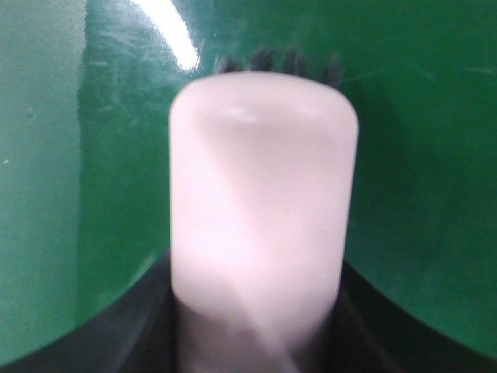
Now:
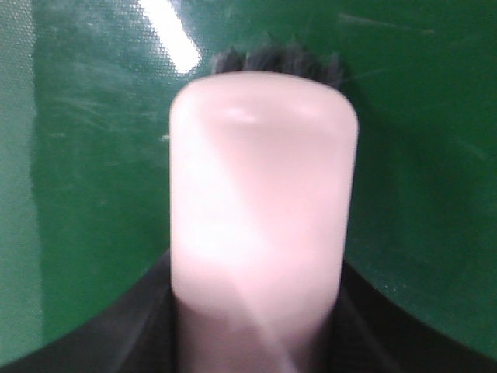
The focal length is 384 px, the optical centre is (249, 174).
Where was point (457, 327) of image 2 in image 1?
[415, 226]
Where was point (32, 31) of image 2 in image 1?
out of view
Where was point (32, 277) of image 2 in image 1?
[72, 191]
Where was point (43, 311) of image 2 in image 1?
[80, 222]
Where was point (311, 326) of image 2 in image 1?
moved
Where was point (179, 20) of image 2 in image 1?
out of view
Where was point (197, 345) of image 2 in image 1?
moved
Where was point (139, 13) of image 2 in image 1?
out of view
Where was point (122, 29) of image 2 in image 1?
out of view
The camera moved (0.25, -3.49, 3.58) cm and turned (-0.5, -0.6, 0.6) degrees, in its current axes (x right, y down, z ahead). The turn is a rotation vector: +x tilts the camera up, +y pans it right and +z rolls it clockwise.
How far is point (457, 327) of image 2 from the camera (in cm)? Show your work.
Match in image 1: (415, 226)
Lens distortion: small
With the camera's turn undone = (415, 226) rotated by (0.5, 0.6, -0.6) degrees = (420, 221)
Shift in y = 221 - 327 = -106 px
Pixels from centre = 221 - 174 = 47 px
Depth = (focal length · move down - pixels from centre · move ahead) / shift = (384 · (-3.49) - 47 · 3.58) / (-106) = (-1340.16 - 168.26) / (-106) = -1508.42 / (-106) = 14.2 cm
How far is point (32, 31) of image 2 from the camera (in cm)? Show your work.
Match in image 1: out of view, so can't triangulate
Depth by eye ≈ 12.5 cm
